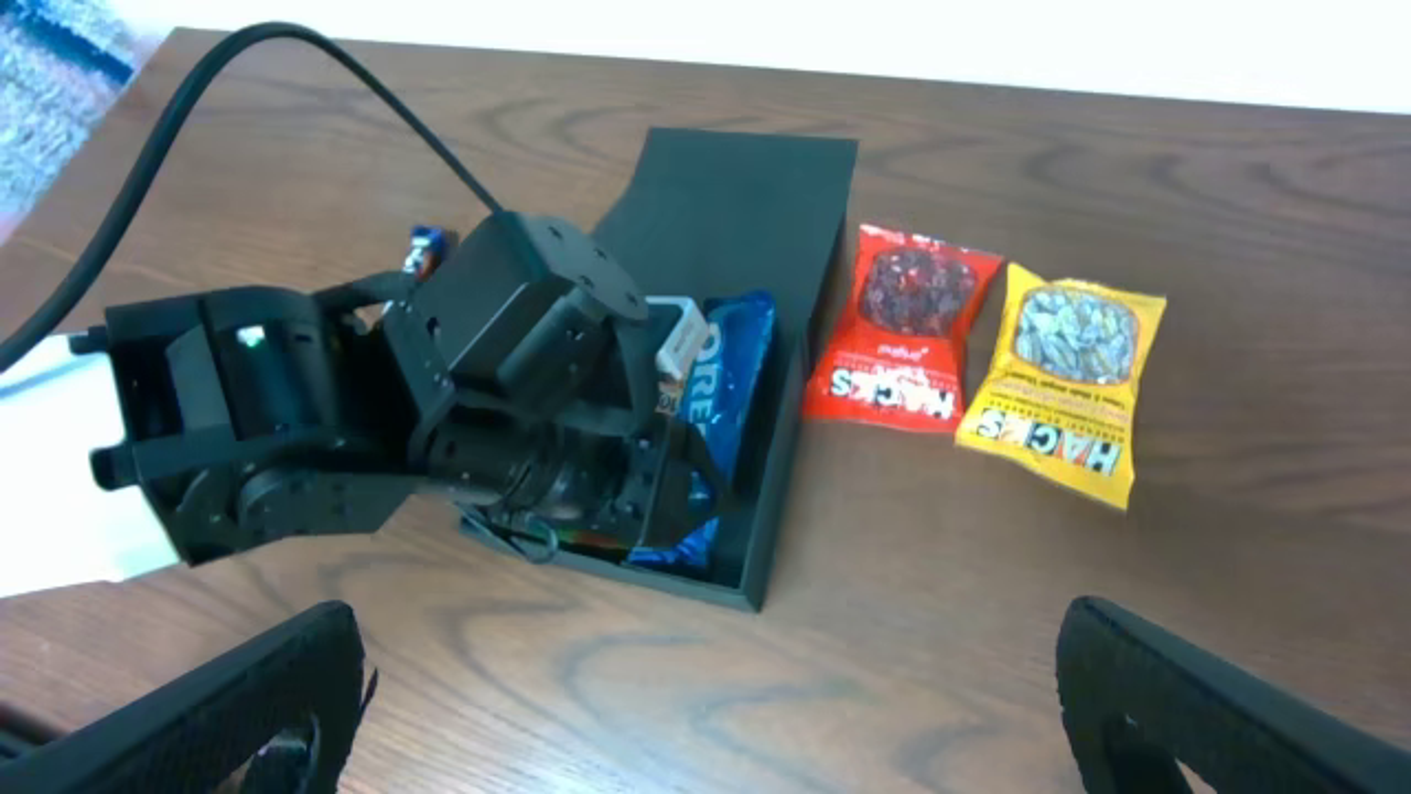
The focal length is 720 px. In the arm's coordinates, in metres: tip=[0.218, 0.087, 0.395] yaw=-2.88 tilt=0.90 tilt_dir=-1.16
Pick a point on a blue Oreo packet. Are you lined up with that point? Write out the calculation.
Blue Oreo packet: at (717, 398)
Spot straight below the gripper: (821, 729)
Error right in the image ≈ -0.046 m
Error up in the image ≈ 0.183 m
Image right, in the arm's axes = (cos(yaw), sin(yaw)) = (cos(-2.88), sin(-2.88)) = (-0.966, -0.259)
Image up, in the arm's axes = (-sin(yaw), cos(yaw)) = (0.259, -0.966)
Move = error right · image right + error up · image up = -0.046 · (-0.966, -0.259) + 0.183 · (0.259, -0.966) = (0.092, -0.165) m
Goal = tip + move = (0.218, 0.087) + (0.092, -0.165) = (0.310, -0.078) m
Length of the move = √(0.092² + (-0.165)²) = 0.189 m
Lined up (within 0.02 m)? 0.189 ≥ 0.02, so no
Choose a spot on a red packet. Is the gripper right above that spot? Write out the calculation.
Red packet: at (885, 382)
Spot straight below the gripper: (821, 729)
Error right in the image ≈ 0.062 m
Error up in the image ≈ 0.228 m
Image right, in the arm's axes = (cos(yaw), sin(yaw)) = (cos(-2.88), sin(-2.88)) = (-0.966, -0.259)
Image up, in the arm's axes = (-sin(yaw), cos(yaw)) = (0.259, -0.966)
Move = error right · image right + error up · image up = 0.062 · (-0.966, -0.259) + 0.228 · (0.259, -0.966) = (-0.001, -0.236) m
Goal = tip + move = (0.218, 0.087) + (-0.001, -0.236) = (0.217, -0.149) m
Length of the move = √((-0.001)² + (-0.236)²) = 0.236 m
Lined up (within 0.02 m)? 0.236 ≥ 0.02, so no
